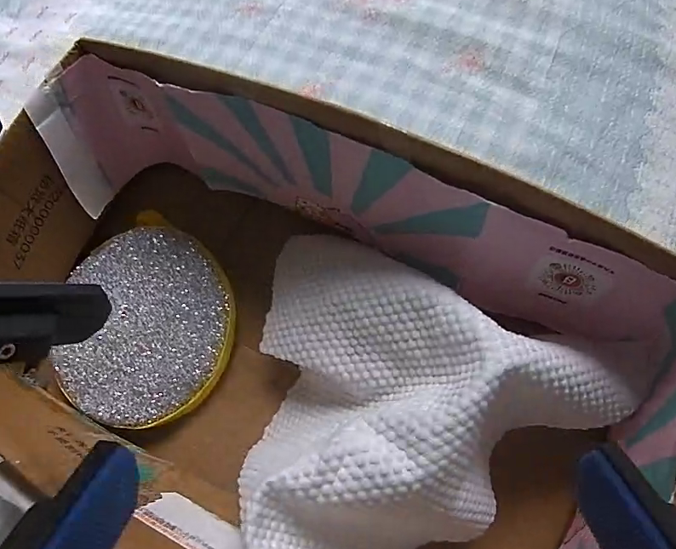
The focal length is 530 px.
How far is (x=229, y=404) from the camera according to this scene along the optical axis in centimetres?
24.6

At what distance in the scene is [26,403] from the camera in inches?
8.24

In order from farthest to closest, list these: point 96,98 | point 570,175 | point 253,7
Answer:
1. point 253,7
2. point 570,175
3. point 96,98

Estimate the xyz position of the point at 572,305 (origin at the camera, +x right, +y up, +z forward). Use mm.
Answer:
(97, -12, 201)

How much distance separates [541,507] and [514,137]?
19.8 centimetres

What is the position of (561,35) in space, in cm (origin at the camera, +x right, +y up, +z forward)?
(14.7, 16.1, 30.0)

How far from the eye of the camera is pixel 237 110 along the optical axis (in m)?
0.208

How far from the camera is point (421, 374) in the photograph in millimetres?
192

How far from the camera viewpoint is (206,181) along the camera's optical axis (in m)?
0.281

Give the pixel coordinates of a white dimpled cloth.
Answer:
[421,391]

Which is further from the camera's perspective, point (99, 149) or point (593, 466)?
point (99, 149)

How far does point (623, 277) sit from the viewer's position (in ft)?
0.549

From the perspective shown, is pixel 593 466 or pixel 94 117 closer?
pixel 593 466

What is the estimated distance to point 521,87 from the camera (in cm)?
29.1

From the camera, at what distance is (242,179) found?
0.261 m

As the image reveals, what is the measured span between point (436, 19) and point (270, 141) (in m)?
0.178

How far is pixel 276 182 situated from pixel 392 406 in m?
0.129

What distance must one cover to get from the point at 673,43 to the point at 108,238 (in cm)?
39.5
